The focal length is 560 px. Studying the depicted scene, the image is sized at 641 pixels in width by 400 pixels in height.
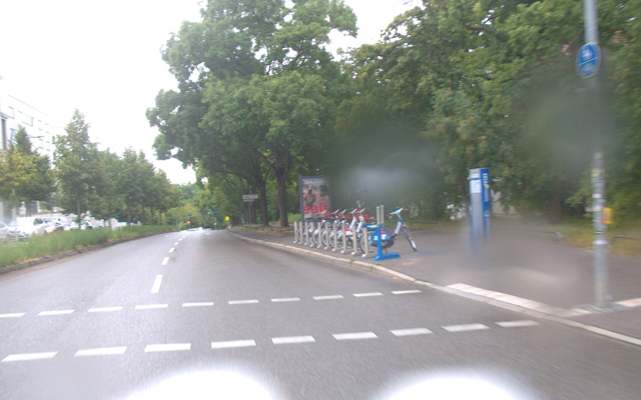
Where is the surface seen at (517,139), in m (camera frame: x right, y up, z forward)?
(6.41, 1.87, 18.28)

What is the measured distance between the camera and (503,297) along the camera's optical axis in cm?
834

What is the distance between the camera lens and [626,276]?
8.89 metres

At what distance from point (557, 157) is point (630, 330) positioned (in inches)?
516

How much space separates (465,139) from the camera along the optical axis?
17.1 m

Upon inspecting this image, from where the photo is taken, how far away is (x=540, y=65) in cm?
1664

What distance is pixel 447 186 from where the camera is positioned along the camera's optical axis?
22616 mm

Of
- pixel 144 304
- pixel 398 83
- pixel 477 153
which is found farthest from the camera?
pixel 398 83

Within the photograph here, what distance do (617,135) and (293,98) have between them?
44.7 ft

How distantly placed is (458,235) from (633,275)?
8.77 m

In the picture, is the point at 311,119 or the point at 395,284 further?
the point at 311,119

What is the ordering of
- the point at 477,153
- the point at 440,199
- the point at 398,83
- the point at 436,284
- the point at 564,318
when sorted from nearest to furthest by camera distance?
the point at 564,318 < the point at 436,284 < the point at 477,153 < the point at 398,83 < the point at 440,199

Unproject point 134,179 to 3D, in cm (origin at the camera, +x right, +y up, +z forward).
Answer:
(-1574, 166, 4757)

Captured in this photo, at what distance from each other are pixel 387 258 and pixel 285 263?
2.91 meters

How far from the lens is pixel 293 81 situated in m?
24.3

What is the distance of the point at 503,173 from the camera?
1683 cm

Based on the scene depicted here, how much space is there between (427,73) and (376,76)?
3.45 meters

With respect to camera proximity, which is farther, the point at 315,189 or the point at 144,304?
the point at 315,189

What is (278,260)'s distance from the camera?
1619cm

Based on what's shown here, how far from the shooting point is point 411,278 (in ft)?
34.8

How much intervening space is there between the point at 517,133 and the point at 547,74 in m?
1.96

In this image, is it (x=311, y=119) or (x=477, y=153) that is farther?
(x=311, y=119)

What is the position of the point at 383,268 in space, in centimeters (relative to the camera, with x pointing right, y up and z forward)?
(135, -139, 1200)
